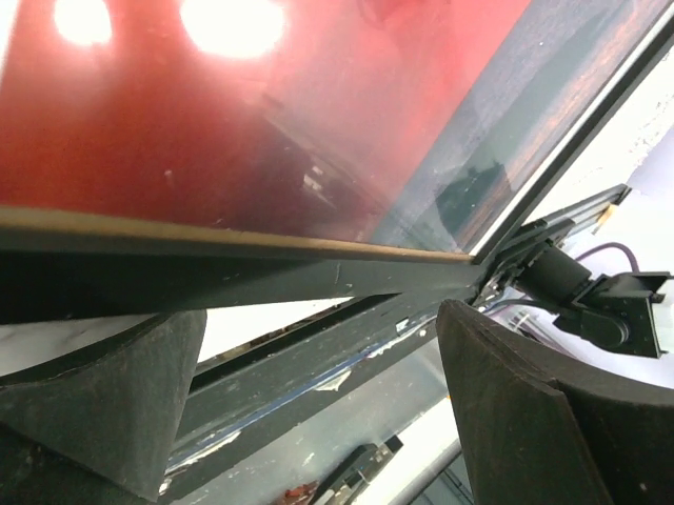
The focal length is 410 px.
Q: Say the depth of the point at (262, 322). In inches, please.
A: ~7.5 inches
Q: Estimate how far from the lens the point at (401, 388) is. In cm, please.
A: ~52.1 centimetres
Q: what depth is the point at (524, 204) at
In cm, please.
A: ~28.8 centimetres
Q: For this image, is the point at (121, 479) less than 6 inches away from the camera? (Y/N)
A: Y
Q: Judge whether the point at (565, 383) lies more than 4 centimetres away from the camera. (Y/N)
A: Y
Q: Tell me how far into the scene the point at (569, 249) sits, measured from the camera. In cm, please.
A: ~66.5 centimetres
